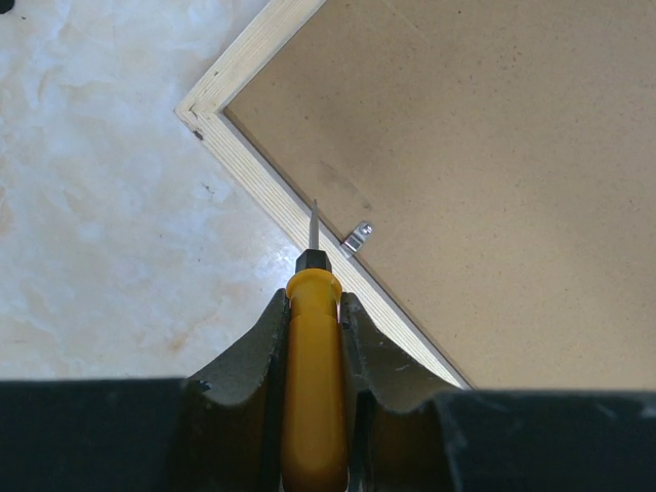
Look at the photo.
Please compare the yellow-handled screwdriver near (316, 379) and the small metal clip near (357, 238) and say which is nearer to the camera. the yellow-handled screwdriver
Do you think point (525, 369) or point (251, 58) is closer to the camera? point (251, 58)
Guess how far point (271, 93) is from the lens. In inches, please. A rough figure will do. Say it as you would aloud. eight inches
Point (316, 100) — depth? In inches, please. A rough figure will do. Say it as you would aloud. eight inches
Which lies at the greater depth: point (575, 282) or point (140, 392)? point (575, 282)
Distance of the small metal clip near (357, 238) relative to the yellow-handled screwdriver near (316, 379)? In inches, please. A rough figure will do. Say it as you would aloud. five inches
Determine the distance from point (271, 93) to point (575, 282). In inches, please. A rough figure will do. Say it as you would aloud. seven inches
